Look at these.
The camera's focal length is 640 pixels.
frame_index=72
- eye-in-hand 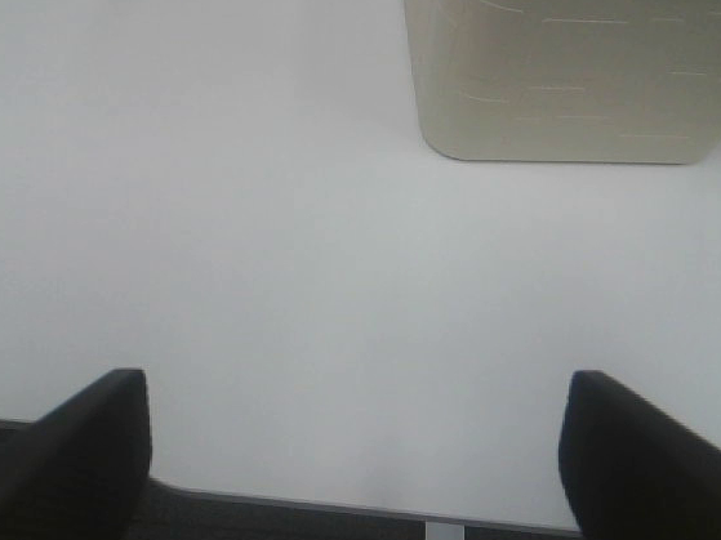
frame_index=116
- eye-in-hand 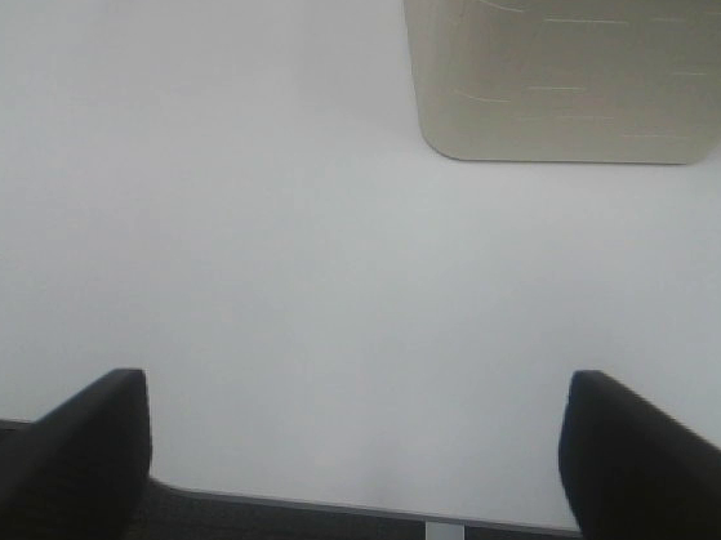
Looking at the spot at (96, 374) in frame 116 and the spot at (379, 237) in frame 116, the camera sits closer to the spot at (96, 374) in frame 116.
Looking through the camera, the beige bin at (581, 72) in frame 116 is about 37cm away.
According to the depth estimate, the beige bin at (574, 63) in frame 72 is 37cm from the camera.
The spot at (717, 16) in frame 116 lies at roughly 34cm from the camera.
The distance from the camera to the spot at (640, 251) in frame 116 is 43cm.
